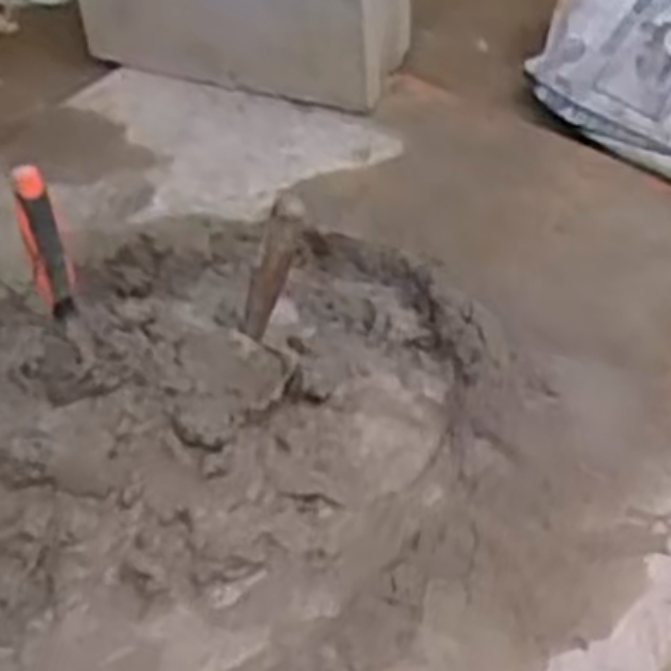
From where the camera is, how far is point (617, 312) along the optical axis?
1.30m

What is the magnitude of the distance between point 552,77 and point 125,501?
0.76m

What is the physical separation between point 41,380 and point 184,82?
0.59m

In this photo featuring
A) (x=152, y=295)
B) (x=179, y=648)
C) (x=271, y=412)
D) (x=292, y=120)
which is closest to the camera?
(x=179, y=648)

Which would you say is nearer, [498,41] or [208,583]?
[208,583]

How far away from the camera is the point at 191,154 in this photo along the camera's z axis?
5.021 ft

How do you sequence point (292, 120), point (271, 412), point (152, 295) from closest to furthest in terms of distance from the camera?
1. point (271, 412)
2. point (152, 295)
3. point (292, 120)

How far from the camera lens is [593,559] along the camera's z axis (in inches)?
43.08

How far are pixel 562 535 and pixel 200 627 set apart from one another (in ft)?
1.02

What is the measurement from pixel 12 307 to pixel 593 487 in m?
0.57

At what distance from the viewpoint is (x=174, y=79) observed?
161.7 centimetres

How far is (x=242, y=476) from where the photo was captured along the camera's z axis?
3.562ft

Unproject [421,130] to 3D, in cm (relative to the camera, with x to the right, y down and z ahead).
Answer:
(9.9, -23.7, 152.4)

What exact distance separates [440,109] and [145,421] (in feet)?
2.08

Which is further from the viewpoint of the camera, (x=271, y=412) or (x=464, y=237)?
(x=464, y=237)

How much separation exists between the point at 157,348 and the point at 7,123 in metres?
0.51

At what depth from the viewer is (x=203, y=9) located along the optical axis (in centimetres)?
153.3

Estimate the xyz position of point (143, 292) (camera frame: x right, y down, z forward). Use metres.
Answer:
(-0.185, -0.042, 1.302)

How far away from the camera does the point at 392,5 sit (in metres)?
1.51

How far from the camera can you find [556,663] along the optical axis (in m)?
1.02

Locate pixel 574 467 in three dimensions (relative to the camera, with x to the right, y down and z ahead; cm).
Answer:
(21.1, 11.6, 115.5)

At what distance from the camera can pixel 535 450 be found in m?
1.15
